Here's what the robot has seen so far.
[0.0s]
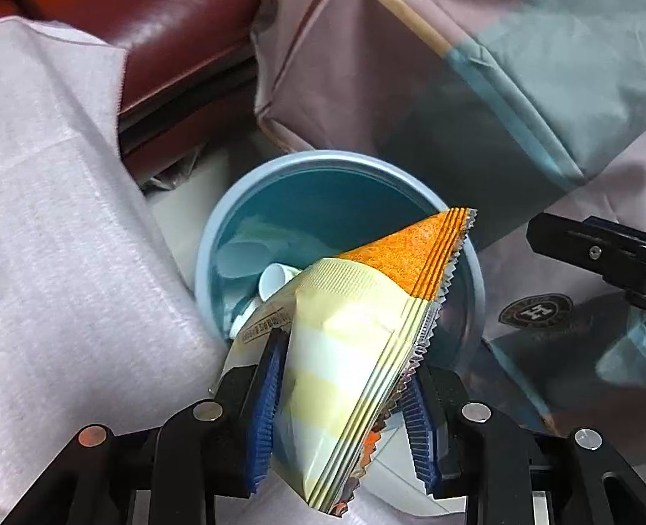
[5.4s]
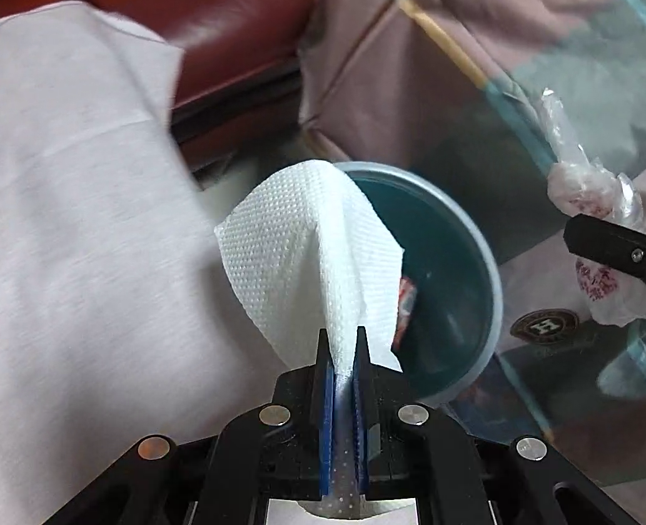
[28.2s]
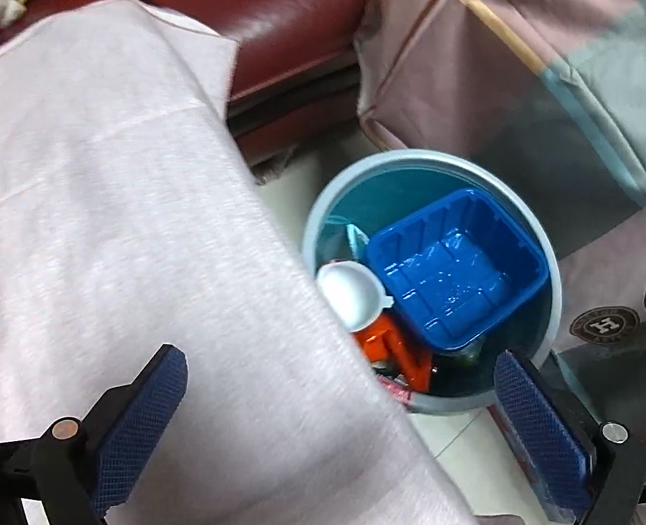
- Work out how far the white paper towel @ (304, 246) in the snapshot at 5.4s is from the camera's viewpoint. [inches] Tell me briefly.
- 5.9in.
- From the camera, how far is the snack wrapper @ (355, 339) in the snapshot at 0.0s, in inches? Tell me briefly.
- Somewhere near 3.7in.
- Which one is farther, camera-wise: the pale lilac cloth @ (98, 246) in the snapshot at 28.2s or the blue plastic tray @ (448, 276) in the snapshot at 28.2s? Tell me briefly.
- Farther: the blue plastic tray
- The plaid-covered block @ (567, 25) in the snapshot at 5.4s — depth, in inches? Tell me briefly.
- Approximately 10.6in.
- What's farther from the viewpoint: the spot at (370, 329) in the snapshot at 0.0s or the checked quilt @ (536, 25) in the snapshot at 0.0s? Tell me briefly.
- My answer is the checked quilt @ (536, 25) in the snapshot at 0.0s.
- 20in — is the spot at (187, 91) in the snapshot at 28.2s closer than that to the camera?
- Yes
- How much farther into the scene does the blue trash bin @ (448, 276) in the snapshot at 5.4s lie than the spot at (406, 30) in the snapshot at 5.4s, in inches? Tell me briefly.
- 2.5in, approximately.
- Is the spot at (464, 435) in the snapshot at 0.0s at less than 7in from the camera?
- Yes
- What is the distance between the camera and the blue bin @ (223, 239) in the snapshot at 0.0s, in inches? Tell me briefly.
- It's about 12.1in away.
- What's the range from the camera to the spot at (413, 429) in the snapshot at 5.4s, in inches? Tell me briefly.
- Approximately 2.9in.
